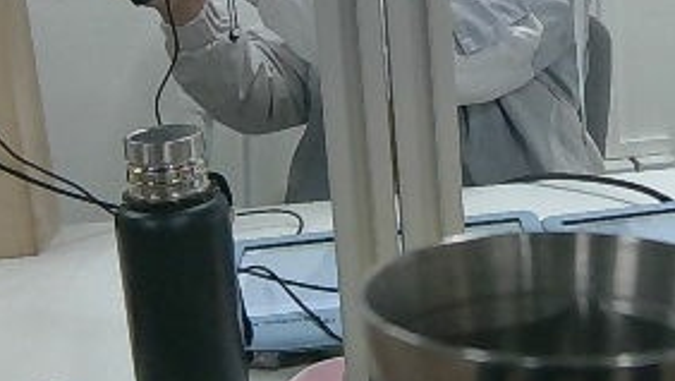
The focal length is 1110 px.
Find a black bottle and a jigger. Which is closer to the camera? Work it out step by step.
Black bottle: pixel (175, 216), depth ≈ 67.5 cm
Jigger: pixel (563, 367), depth ≈ 13.0 cm
Compare the depths: 13.0 < 67.5
Answer: jigger
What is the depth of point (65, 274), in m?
1.096
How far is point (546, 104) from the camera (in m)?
1.308
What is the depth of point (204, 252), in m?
0.687
